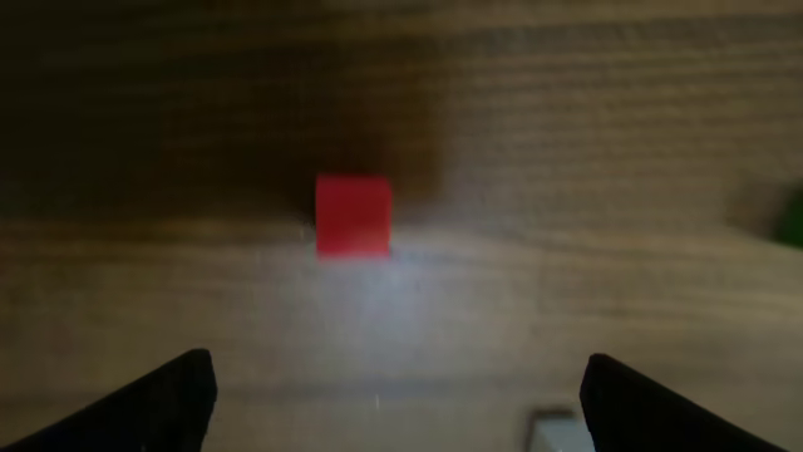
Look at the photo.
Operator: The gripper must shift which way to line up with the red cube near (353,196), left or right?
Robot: left
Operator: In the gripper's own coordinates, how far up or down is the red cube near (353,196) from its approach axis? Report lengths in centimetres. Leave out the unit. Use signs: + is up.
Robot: 2.2
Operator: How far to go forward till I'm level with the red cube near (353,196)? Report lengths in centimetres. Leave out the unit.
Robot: 6.0
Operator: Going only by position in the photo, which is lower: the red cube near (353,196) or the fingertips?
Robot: the fingertips
